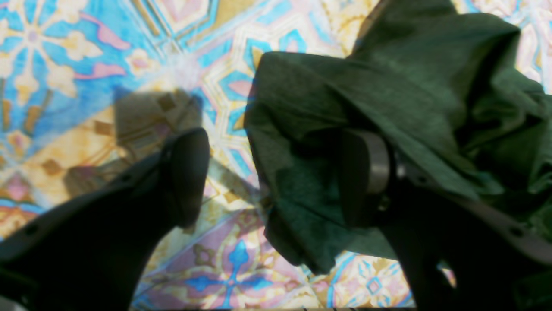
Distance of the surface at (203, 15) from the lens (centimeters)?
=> About 12.1 centimeters from the camera.
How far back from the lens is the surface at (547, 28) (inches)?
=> Maybe 7.0 inches.
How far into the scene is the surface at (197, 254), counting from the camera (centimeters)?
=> Depth: 15.5 centimeters.
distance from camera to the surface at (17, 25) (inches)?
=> It's 4.1 inches away.
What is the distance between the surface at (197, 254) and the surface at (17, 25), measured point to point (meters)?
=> approx 0.149 meters
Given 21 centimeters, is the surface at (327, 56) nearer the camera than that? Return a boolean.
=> true
